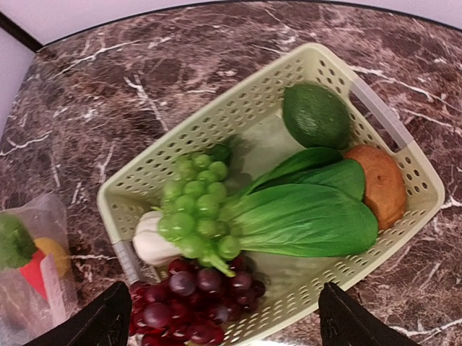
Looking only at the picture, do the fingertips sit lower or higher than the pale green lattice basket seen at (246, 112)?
Lower
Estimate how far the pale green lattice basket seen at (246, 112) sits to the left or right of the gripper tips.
Right 24 mm
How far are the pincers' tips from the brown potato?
Approximately 184 mm
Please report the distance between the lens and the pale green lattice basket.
Approximately 275 mm
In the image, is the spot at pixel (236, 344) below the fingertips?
Yes
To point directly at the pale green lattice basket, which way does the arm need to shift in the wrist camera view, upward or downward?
Up
